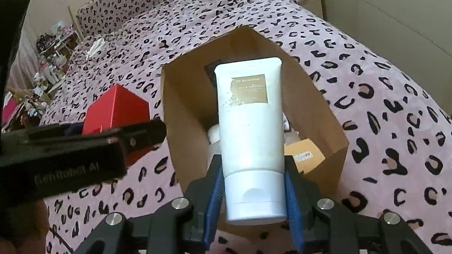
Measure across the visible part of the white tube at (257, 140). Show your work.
Physical span ~ 3.2 cm
Opposite edges: (220, 144), (283, 139)
Span in the image = sqrt((283 - 220)**2 + (144 - 139)**2) = 63 px
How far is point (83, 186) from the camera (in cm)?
7.3
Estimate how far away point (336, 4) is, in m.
1.421
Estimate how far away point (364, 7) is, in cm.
112.5
